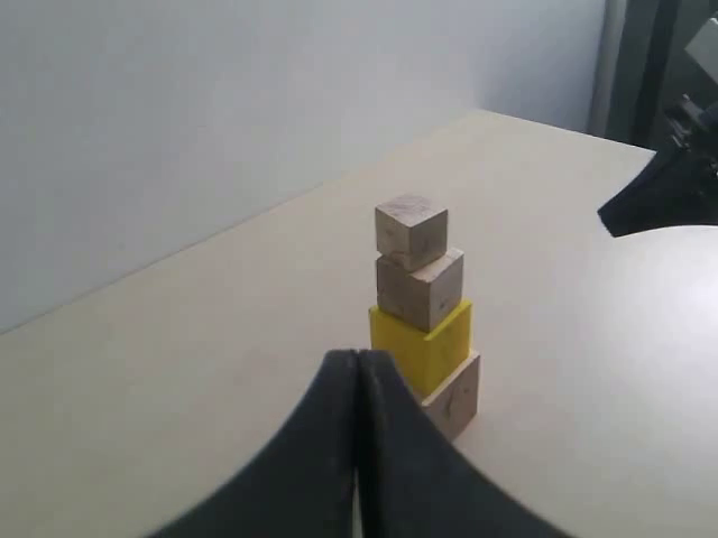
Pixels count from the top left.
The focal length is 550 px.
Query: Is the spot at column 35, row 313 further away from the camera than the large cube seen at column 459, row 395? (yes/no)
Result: Yes
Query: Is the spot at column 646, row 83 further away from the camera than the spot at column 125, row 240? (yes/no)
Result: Yes
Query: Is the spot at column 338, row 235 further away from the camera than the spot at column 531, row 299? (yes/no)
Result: Yes
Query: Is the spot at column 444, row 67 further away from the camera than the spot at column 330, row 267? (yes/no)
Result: Yes
